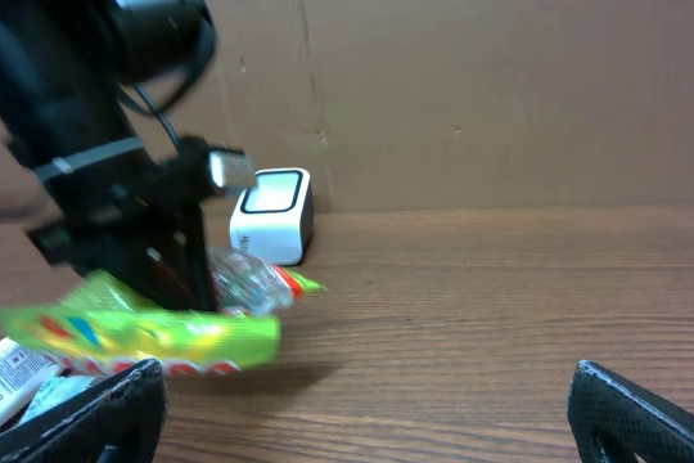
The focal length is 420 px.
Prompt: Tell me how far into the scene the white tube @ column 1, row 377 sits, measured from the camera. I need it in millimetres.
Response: 327 millimeters

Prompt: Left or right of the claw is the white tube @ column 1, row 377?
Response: Left

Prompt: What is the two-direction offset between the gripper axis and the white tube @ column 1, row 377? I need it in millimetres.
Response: Left 289 millimeters; down 171 millimeters

